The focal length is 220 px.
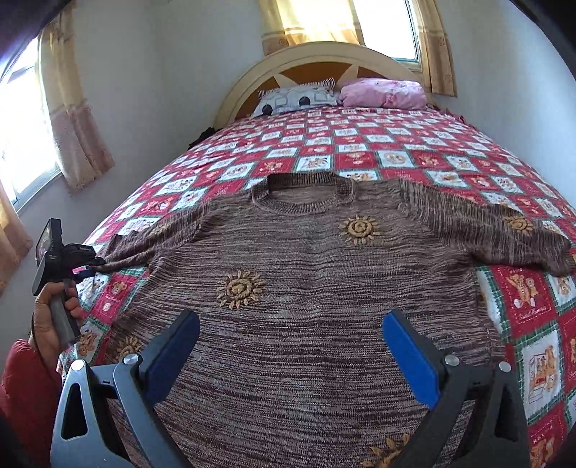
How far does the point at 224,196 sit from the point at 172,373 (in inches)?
14.67

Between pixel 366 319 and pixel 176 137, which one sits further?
pixel 176 137

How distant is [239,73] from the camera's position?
1.410 m

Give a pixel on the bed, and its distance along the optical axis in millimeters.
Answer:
[396,144], 515 millimeters

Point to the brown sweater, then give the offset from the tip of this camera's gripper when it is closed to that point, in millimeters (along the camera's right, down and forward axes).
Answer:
(306, 274), offset (16, -9, 102)

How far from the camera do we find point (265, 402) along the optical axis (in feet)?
0.458

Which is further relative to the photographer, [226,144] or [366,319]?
[226,144]

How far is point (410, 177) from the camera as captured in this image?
36.3 cm

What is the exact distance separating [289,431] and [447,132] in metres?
0.963

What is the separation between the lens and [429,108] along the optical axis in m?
1.089

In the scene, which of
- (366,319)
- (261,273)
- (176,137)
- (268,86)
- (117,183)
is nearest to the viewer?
(366,319)

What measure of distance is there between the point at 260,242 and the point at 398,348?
226 millimetres

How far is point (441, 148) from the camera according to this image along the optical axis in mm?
478

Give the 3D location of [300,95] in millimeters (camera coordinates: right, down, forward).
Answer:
(69, -1029, 1238)

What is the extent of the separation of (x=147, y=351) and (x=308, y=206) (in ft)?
0.980

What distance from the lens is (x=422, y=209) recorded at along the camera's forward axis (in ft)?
0.819

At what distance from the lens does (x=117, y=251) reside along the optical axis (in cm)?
34.6

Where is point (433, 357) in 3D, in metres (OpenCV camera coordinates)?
(0.055, 0.042, 0.064)

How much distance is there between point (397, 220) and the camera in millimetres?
248
